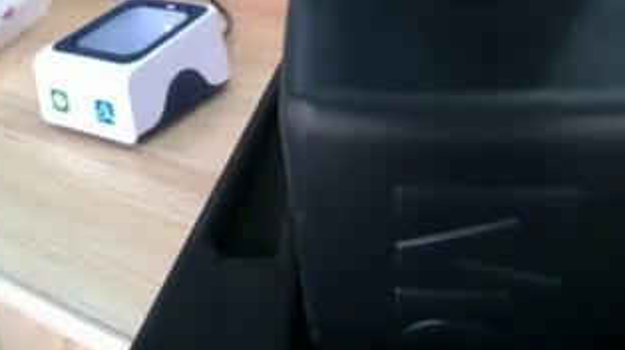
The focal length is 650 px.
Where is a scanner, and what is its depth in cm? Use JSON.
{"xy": [134, 66], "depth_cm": 45.0}
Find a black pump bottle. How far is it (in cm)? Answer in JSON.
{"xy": [476, 108], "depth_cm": 5.6}
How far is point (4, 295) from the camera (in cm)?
34.4
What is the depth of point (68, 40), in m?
0.496
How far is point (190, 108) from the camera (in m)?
0.514
